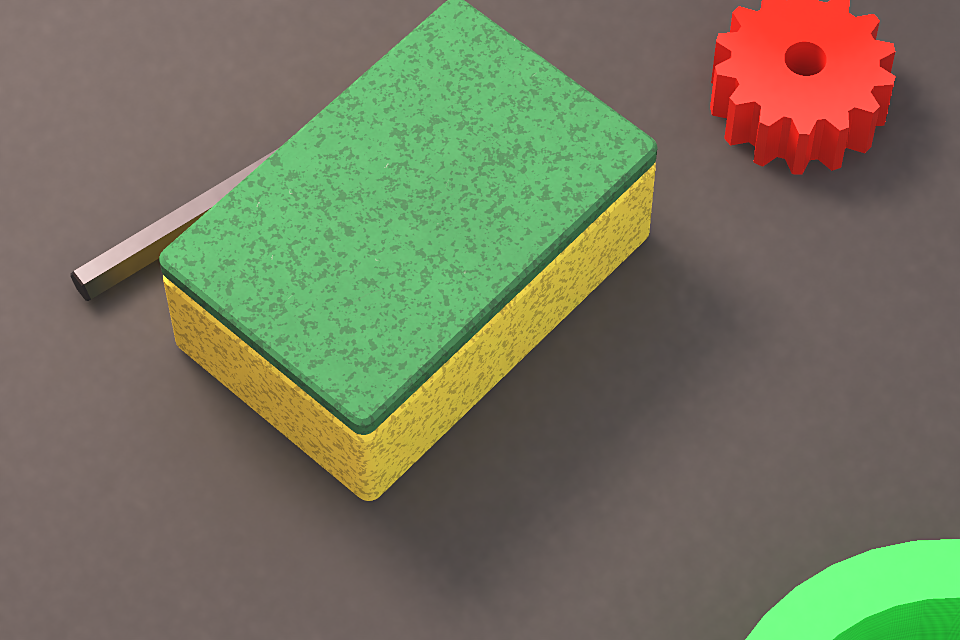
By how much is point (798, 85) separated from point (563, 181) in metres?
0.07

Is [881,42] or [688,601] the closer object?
[688,601]

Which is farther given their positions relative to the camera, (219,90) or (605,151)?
(219,90)

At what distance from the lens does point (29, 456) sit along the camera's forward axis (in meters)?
0.59

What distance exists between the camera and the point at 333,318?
0.56 metres

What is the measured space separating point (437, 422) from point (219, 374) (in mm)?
49

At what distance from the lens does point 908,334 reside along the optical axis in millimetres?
601

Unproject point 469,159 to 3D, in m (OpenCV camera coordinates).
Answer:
(-0.002, -0.034, 0.580)

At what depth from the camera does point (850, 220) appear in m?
0.62

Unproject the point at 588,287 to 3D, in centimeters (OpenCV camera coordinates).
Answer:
(2.4, -0.7, 60.1)

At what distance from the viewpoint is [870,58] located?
61.8 cm

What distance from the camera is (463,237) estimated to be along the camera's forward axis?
570 mm

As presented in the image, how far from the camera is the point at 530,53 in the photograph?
23.38 inches

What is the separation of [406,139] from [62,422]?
0.10 m

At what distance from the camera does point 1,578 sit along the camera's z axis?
572 mm

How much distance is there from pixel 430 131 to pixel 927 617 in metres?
0.14
